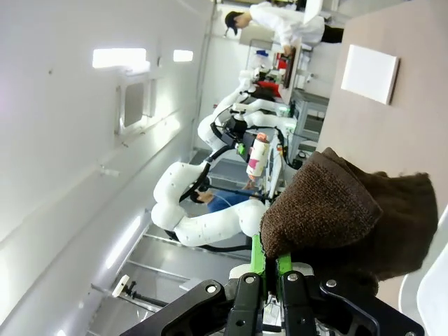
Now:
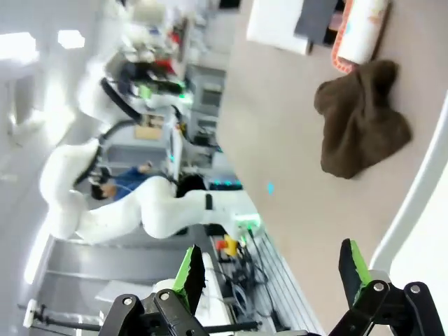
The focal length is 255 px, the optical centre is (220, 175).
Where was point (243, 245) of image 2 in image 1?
hidden
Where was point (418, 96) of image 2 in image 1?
out of view
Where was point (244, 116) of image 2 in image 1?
[337, 150]
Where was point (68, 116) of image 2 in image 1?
[174, 124]
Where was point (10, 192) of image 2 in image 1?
[110, 185]
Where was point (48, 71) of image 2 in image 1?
[158, 80]
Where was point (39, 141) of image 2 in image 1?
[144, 144]
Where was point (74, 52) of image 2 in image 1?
[183, 65]
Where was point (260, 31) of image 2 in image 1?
[353, 83]
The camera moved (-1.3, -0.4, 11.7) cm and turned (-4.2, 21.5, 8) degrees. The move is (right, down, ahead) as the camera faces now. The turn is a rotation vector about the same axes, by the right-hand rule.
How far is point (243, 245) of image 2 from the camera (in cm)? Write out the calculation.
Match in image 1: hidden, so can't triangulate
Depth ≈ 84.9 cm
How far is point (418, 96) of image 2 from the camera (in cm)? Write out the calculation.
Match in image 1: out of view, so can't triangulate
Depth ≈ 20.3 cm
